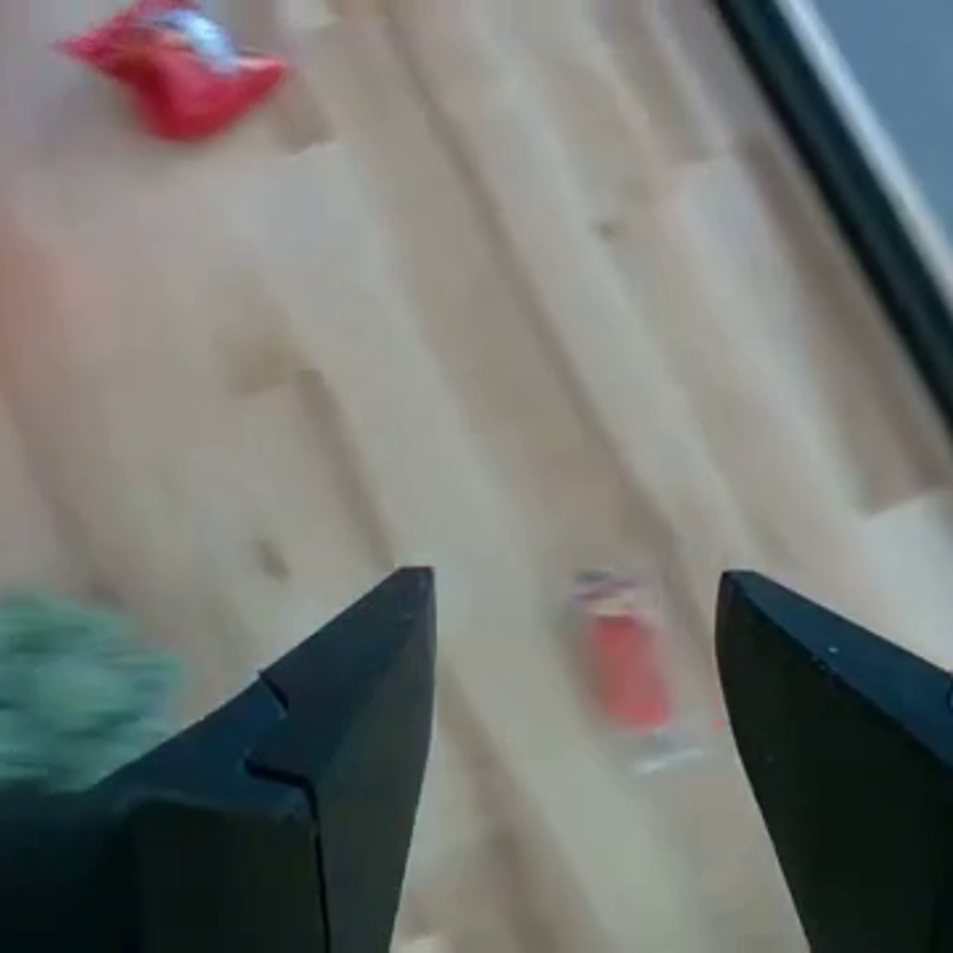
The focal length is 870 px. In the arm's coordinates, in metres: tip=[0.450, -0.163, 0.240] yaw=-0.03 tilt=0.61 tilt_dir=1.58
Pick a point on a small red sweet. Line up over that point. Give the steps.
Small red sweet: at (160, 48)
Going straight down, the gripper lands at: (560, 666)
Gap right in the image ~ -0.165 m
Gap up in the image ~ 0.247 m
Image right, in the arm's axes = (cos(yaw), sin(yaw)) = (cos(-0.03), sin(-0.03)) = (1.000, -0.030)
Image up, in the arm's axes = (-sin(yaw), cos(yaw)) = (0.030, 1.000)
Move = gap right * image right + gap up * image up = -0.165 * (1.000, -0.030) + 0.247 * (0.030, 1.000) = (-0.158, 0.252) m
Target = tip + move = (0.450, -0.163) + (-0.158, 0.252) = (0.292, 0.089) m
Distance to move = sqrt((-0.158)**2 + 0.252**2) = 0.297 m
Lined up to begin with (within 0.02 m)? 0.297 >= 0.02, so no
